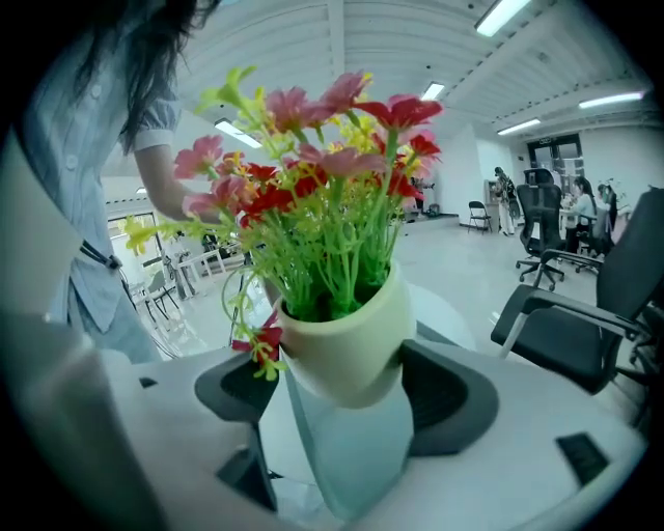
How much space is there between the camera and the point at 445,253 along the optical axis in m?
2.36

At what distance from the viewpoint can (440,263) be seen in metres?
2.08

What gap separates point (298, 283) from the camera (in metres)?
0.09

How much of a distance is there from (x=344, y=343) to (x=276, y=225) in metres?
0.06

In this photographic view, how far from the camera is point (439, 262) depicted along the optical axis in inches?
82.83

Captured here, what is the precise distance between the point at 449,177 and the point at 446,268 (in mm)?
3537

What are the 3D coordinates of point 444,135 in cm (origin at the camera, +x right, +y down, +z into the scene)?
(293.2, -352.6, 306.9)

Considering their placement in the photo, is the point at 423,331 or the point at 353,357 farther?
the point at 423,331

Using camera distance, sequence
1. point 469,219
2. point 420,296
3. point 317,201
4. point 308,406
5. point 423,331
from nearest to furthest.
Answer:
1. point 317,201
2. point 308,406
3. point 423,331
4. point 420,296
5. point 469,219

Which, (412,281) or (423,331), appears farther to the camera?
(412,281)

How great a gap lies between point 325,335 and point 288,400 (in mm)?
209

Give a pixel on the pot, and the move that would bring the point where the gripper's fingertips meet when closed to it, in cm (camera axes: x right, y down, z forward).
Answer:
[349,342], offset (1.2, -1.7, -4.0)

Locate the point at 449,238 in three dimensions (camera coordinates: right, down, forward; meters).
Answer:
(2.502, -0.568, 3.049)

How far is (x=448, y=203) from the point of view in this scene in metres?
4.01

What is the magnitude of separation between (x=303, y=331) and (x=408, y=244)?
3.49 metres

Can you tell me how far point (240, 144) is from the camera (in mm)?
2372

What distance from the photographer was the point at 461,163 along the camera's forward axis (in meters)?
3.08

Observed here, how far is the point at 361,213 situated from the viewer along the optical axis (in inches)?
2.93
